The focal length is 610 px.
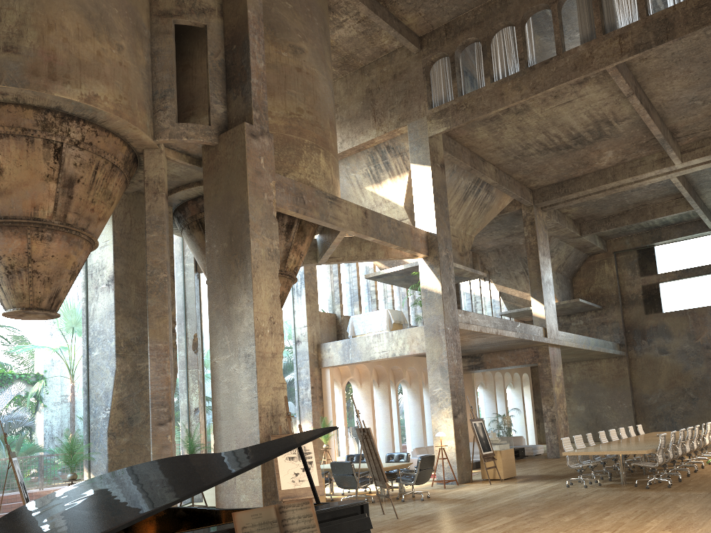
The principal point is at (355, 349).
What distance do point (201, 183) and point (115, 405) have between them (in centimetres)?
450

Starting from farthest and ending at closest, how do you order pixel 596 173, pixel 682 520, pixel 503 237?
pixel 503 237
pixel 596 173
pixel 682 520

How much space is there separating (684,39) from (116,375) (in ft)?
44.9

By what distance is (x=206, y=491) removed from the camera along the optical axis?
531 inches

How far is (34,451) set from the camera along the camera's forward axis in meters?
38.7

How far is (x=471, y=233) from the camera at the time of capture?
21142 millimetres

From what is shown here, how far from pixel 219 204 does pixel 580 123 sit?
11.5 metres

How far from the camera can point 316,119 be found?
41.7ft

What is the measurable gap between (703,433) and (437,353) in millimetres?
7223

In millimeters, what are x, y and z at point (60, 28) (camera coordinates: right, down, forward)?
(-4103, -4469, 8494)

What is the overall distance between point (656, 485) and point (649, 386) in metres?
17.1

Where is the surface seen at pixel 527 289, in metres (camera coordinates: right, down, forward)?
(7.86, -2.74, 27.91)

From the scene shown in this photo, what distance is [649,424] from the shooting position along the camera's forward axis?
27.5 metres

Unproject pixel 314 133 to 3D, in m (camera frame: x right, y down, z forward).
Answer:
(-0.84, -4.44, 12.57)

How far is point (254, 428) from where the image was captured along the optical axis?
30.0ft

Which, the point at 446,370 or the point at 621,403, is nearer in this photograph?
the point at 446,370

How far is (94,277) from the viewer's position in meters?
11.9

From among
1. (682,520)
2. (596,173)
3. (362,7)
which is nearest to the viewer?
(682,520)

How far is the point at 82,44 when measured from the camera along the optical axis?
28.5ft

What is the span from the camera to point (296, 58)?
12.5 metres

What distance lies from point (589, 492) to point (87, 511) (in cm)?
1119

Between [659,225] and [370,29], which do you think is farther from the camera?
[659,225]

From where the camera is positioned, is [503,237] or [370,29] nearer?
[370,29]
